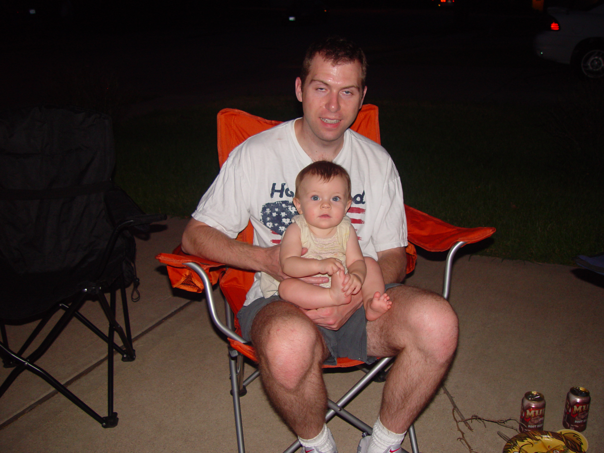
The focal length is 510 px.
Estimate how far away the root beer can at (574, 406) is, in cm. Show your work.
Edge pixels: (579, 386), (573, 429)
True size ≈ 18.2 cm
Size in pixels = √((579 - 573)² + (429 - 386)²) = 43 px
Distance from the camera = focal length · true size / size in pixels = 510 · 18.2 / 43 = 215.9 cm
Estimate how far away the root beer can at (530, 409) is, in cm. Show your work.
Edge pixels: (534, 391), (530, 430)
True size ≈ 16.8 cm
Size in pixels = √((534 - 530)² + (430 - 391)²) = 39 px
Distance from the camera = focal length · true size / size in pixels = 510 · 16.8 / 39 = 219.7 cm
